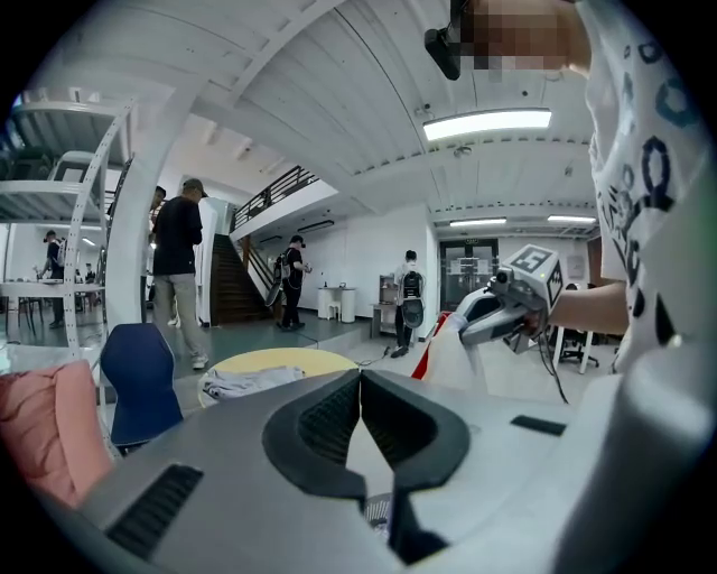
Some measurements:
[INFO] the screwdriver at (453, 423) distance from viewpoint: Not visible
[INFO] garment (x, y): (448, 351)
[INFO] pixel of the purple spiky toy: Not in frame
